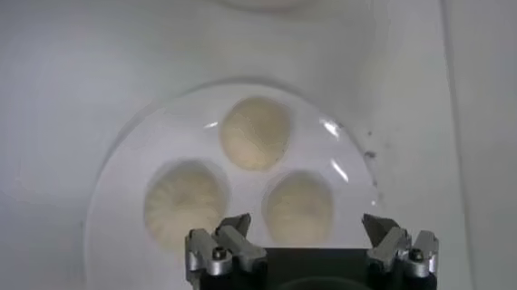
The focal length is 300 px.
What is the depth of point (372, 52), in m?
0.387
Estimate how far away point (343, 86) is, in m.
0.372
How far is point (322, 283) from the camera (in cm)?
13.6
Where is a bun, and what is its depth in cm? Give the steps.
Position in the image: (258, 132)
Opposite edges: (238, 167), (272, 99)
Apparent size = sqrt((272 - 238)**2 + (167 - 99)**2) = 76 px
Physical size ~ 8.4 cm
Depth = focal length * physical size / apparent size = 300 * 8.4 / 76 = 33.2 cm
